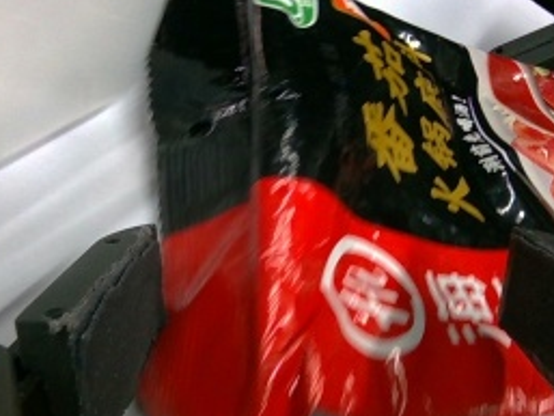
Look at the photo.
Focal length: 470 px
Q1. How long would a straight line from point [548, 195] to point [248, 117] be? Answer in centimetres. Just the number.
A1. 10.4

Q2. Please tell me the depth of point [548, 195] as seen from the camera. Answer in centimetres. Just the number.
A2. 14.5

Q3. Could you figure out which of point [345, 389] and point [481, 255] is farther away?
A3. point [481, 255]

Q4. I'd like the distance from the camera to point [255, 179]. Answer in centimetres. Just the number.
A4. 8.9

Q5. Tell me the distance between point [188, 182] and point [481, 255]. Answer in centimetres. Just the number.
A5. 6.6

Q6. Find the depth of point [188, 182]. Answer in centimetres. Just the number.
A6. 10.0

Q7. For this image, determine the depth of point [248, 117]. Answer in centimetres. Just the number.
A7. 9.6

